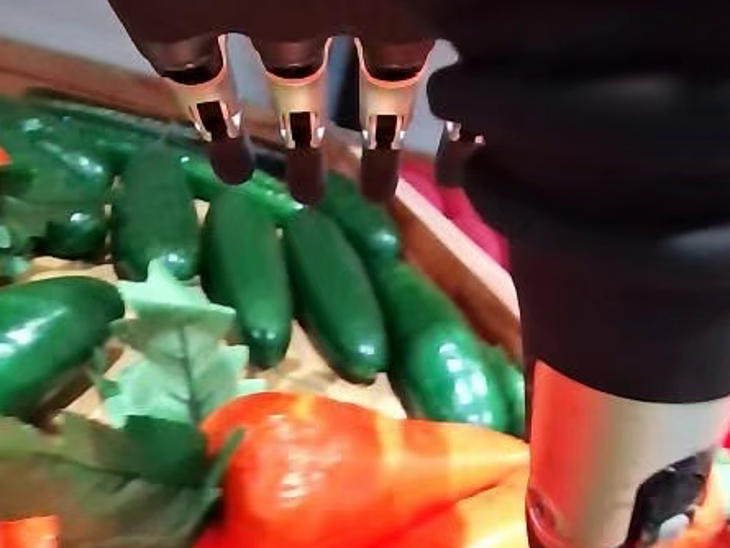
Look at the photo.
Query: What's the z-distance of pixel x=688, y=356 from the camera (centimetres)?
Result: 6.4 centimetres
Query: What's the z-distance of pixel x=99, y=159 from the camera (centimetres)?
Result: 37.0 centimetres
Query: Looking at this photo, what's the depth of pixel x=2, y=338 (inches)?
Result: 7.7 inches
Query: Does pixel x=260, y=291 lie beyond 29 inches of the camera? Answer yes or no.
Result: No
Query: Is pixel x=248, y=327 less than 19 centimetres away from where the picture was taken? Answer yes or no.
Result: No
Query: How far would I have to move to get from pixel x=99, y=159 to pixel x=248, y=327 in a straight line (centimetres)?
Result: 19.4 centimetres
